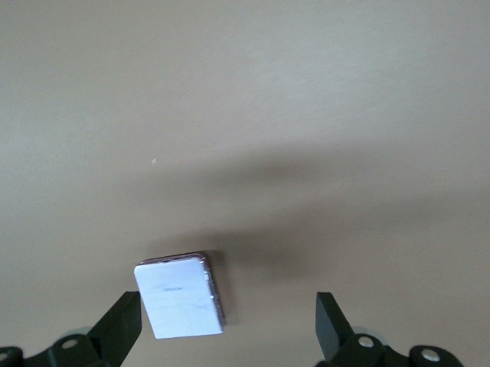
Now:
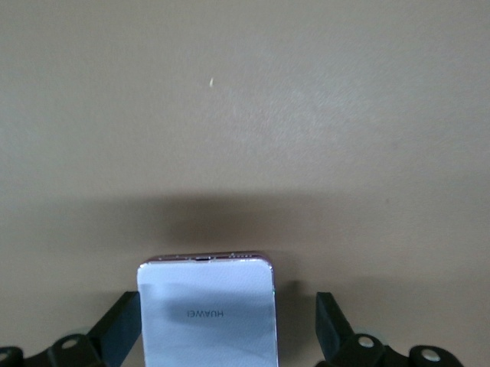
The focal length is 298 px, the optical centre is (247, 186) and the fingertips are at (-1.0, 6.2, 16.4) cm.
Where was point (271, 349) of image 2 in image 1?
[210, 304]
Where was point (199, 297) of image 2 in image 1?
[168, 281]
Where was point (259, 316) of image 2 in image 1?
[200, 288]
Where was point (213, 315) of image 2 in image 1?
[177, 289]
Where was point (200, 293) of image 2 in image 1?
[168, 278]
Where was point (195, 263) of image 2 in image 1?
[163, 263]
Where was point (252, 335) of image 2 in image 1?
[199, 298]
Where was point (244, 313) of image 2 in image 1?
[192, 287]
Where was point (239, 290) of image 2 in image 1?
[187, 275]
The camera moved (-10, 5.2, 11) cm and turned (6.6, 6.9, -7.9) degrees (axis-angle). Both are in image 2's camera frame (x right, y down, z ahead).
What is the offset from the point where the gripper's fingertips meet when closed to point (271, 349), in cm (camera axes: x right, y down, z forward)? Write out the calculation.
Match in image 1: (210, 304)
Lens distortion: small
With the camera's turn undone = (210, 304) rotated by (-6.6, -6.9, 7.9) degrees = (150, 340)
Parallax in x = 150 - 271 = -121 px
Pixels from centre = 150 - 247 = -97 px
Depth = (focal length * move right - pixels from centre * move ahead) / parallax = (298 * (-10) - (-97) * 11) / (-121) = (-2980 - (-1067)) / (-121) = -1913 / (-121) = 15.8 cm
Right of the camera = (x - centre x) * depth / focal length = (271 - 247) * 15.8 / 298 = 1.3 cm
Down from the camera = (y - centre y) * depth / focal length = (349 - 186) * 15.8 / 298 = 8.6 cm
From the fingertips = (right, down, depth) - fingertips = (1.3, 8.6, 15.8) - (-1.0, 6.2, 16.4) = (2.3, 2.4, -0.6) cm
Between the fingers? no
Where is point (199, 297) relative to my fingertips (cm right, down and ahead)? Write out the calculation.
Match in image 1: (168, 281)
Lens distortion: small
With the camera's turn undone = (168, 281) rotated by (-6.6, -6.9, 7.9) degrees = (108, 310)
Parallax in x = 108 - 199 = -91 px
Pixels from centre = 108 - 247 = -139 px
Depth = (focal length * move right - pixels from centre * move ahead) / parallax = (298 * (-10) - (-139) * 11) / (-91) = (-2980 - (-1529)) / (-91) = -1451 / (-91) = 15.9 cm
Right of the camera = (x - centre x) * depth / focal length = (199 - 247) * 15.9 / 298 = -2.6 cm
Down from the camera = (y - centre y) * depth / focal length = (297 - 186) * 15.9 / 298 = 5.9 cm
From the fingertips = (right, down, depth) - fingertips = (-2.6, 5.9, 15.9) - (-1.0, 6.2, 16.4) = (-1.6, -0.3, -0.5) cm
Between the fingers? yes
